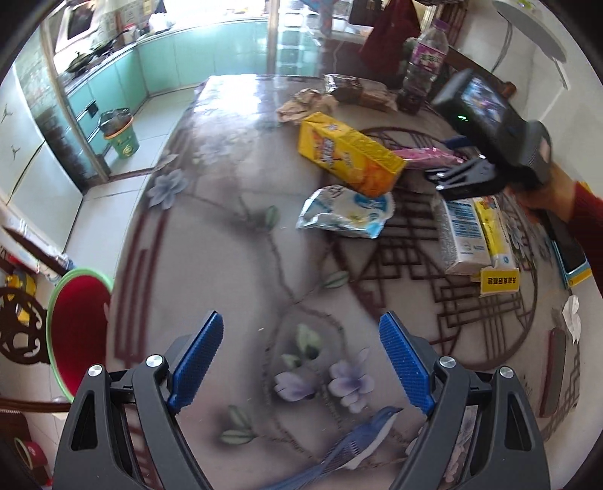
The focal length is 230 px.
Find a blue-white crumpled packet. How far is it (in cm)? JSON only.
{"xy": [346, 213], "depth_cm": 25.3}
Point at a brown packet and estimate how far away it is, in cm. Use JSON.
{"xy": [358, 90], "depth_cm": 36.2}
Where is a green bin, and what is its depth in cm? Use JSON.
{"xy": [120, 132], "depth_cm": 107.6}
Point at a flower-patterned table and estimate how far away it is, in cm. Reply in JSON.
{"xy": [241, 233], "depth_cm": 23.6}
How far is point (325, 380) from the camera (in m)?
0.181
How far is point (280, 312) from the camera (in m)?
0.205
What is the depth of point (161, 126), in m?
1.467
